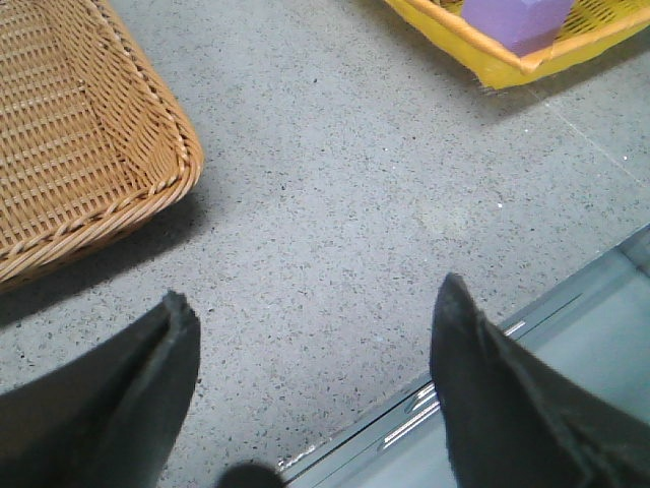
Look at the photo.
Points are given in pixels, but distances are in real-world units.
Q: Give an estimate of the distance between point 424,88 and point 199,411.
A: 304 mm
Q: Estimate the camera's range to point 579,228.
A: 350 mm
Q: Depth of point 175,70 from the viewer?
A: 421 mm
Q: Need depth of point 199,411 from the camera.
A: 270 mm
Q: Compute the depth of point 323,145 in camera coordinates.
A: 383 mm
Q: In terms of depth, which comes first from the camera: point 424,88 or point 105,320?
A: point 105,320
